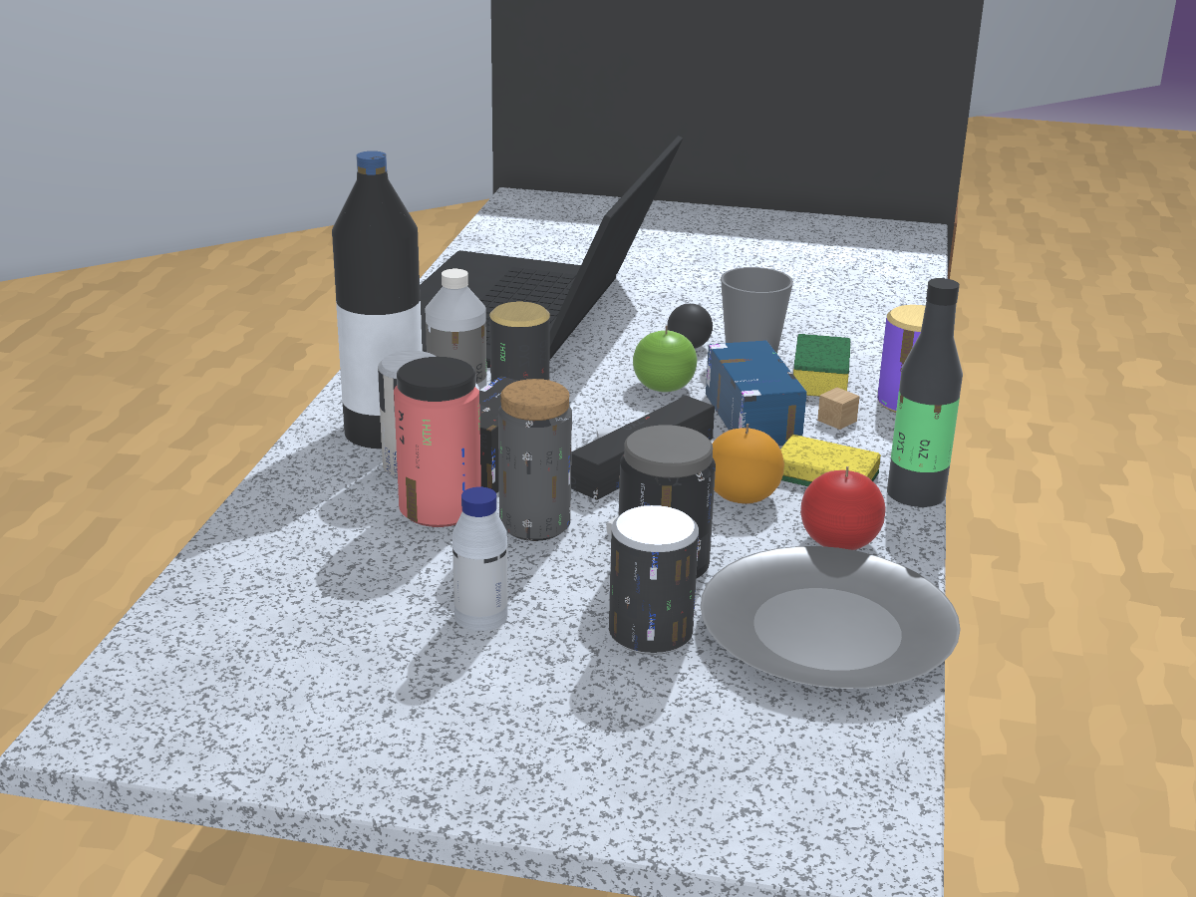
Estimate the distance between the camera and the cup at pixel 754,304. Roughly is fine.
1.8m
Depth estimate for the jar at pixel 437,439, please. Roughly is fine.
1.4m
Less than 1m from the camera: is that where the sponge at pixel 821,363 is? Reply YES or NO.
NO
